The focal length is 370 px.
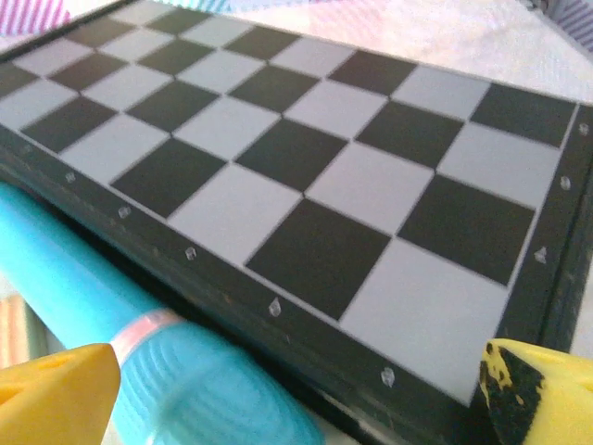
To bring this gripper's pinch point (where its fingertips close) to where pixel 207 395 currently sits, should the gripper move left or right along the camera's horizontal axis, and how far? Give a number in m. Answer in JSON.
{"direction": "left", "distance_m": 0.025}

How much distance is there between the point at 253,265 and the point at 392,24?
0.301 meters

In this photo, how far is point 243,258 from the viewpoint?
13.1cm

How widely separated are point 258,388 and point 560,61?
0.319 m

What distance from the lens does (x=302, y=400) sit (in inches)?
4.31

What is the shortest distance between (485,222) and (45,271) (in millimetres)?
171

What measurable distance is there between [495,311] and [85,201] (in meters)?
0.162

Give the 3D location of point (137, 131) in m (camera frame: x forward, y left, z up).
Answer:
(0.184, 0.079, 0.047)

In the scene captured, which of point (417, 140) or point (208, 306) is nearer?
point (208, 306)

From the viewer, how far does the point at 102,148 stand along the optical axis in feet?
0.583

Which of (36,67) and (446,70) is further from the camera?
(36,67)

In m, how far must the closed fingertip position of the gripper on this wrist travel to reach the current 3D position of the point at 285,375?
0.020

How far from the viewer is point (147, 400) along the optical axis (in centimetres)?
10.5

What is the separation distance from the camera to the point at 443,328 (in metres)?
0.110

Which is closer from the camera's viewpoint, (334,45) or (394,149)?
(394,149)

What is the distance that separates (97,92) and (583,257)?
0.811 ft

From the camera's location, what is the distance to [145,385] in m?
0.107

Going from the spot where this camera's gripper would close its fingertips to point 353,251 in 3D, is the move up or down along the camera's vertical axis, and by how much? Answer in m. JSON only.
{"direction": "up", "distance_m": 0.025}

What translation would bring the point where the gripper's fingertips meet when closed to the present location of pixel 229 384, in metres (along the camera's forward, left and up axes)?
(0.010, 0.019, -0.010)

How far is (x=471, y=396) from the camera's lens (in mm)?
97

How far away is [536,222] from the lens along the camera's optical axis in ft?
0.432

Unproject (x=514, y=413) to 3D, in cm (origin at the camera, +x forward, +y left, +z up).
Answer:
(8.0, -4.9, -4.2)

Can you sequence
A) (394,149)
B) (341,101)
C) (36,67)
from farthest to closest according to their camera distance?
(36,67), (341,101), (394,149)

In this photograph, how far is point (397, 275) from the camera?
0.401 feet

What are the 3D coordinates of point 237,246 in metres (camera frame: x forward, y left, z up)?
(0.135, 0.020, -0.008)

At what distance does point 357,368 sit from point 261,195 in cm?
7.7

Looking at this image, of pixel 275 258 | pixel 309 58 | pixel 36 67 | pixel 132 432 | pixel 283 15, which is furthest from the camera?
pixel 283 15
